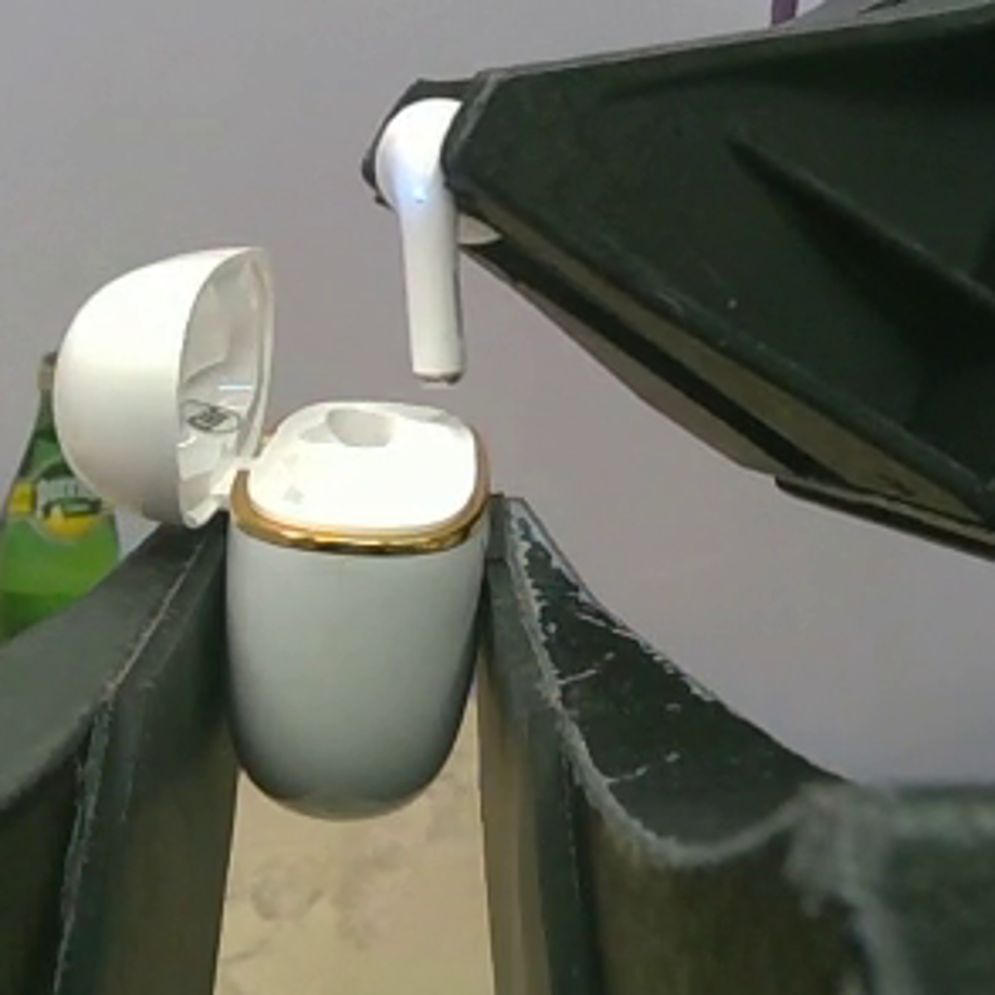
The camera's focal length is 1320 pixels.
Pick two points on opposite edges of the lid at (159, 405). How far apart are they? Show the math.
Actual size ≈ 2.5 cm
Edge pixels: (150, 519), (172, 259)
Size in pixels = sqrt((172 - 150)^2 + (519 - 259)^2) = 261 px
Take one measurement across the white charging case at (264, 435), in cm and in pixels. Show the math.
Actual size ≈ 5.1 cm
Edge pixels: (165, 263), (448, 752)
Size in pixels = sqrt((448 - 165)^2 + (752 - 263)^2) = 565 px
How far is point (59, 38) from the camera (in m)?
0.832
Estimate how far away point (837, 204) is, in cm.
15.8
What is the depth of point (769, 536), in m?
0.721
